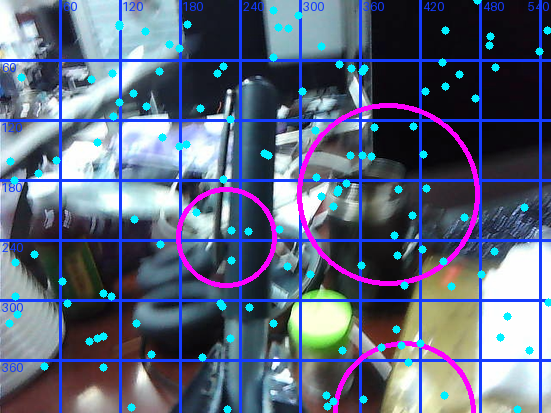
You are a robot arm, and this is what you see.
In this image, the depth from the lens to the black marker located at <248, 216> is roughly 9.0 cm.
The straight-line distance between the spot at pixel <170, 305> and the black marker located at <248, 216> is 35.3 cm.
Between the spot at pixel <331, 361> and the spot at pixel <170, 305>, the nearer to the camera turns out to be the spot at pixel <331, 361>.
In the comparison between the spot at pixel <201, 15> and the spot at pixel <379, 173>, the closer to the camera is the spot at pixel <379, 173>.
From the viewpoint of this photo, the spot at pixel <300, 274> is 45.7 cm away.
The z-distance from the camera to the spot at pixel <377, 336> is 39.7 cm.
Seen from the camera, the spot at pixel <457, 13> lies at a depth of 40.0 cm.
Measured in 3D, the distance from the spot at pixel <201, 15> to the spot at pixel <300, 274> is 67.1 cm.
